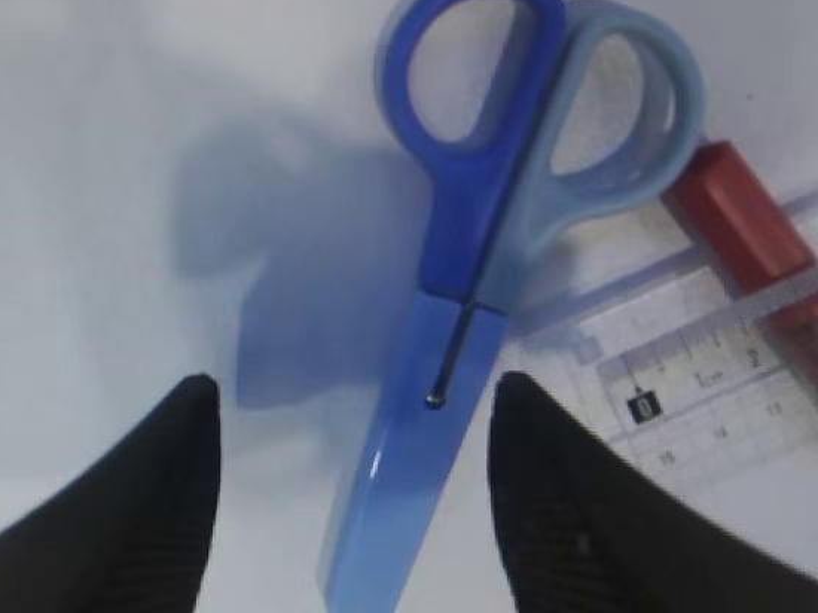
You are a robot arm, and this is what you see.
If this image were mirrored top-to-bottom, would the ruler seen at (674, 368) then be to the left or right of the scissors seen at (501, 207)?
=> Right
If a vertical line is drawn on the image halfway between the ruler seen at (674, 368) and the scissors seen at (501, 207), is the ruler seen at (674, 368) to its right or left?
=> Right
